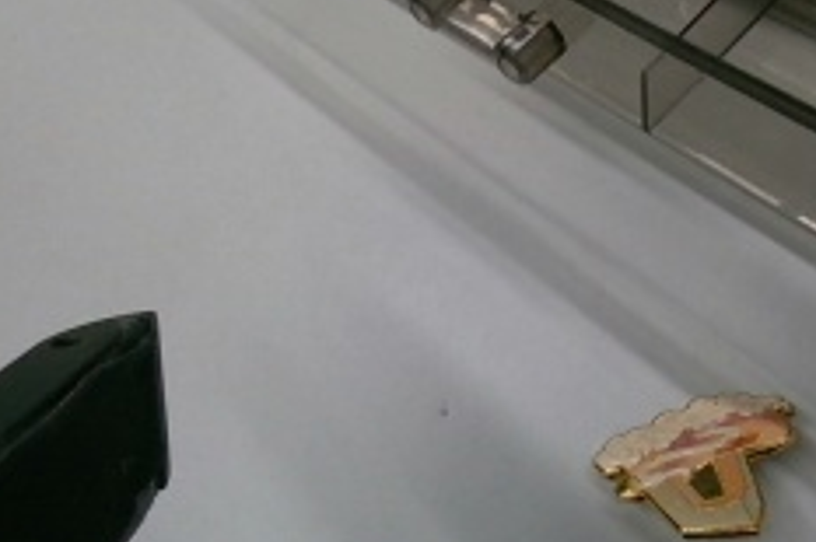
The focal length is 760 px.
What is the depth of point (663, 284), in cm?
16.7
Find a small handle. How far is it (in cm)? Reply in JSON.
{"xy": [520, 40], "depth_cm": 14.0}
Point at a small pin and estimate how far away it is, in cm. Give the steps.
Pixel: (677, 463)
Endpoints: (695, 400), (695, 536)
Size in the image = 536 - 400 = 136 px
Real size: about 2.6 cm
Depth = focal length * real size / size in the image = 760 * 2.6 / 136 = 14.5 cm
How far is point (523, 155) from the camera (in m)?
0.191
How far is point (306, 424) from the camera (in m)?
0.171
